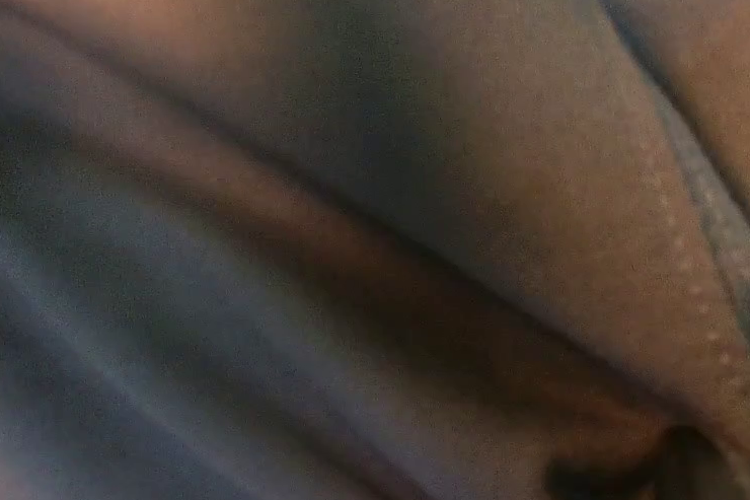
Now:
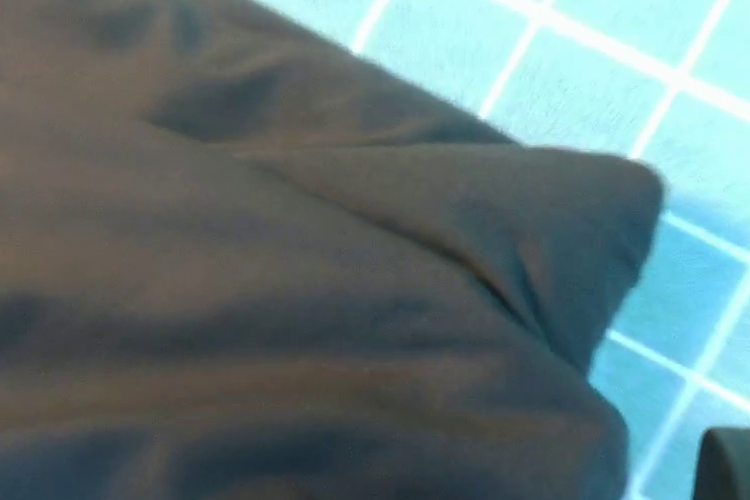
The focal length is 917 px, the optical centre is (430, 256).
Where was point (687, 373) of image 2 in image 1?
out of view
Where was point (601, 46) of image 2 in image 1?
out of view
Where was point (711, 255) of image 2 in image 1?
out of view
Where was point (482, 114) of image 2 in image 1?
out of view
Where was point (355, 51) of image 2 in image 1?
out of view
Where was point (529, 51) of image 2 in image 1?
out of view
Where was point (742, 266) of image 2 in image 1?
out of view
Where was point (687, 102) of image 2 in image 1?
out of view
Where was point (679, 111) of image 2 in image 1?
out of view
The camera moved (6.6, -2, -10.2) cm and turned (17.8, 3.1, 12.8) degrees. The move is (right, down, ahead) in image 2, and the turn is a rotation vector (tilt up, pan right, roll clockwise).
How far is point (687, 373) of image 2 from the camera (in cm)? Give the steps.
Same point in image 1: out of view, so can't triangulate
Depth ≈ 27.9 cm
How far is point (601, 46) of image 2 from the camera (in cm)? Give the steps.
Same point in image 1: out of view, so can't triangulate
Depth ≈ 29.5 cm
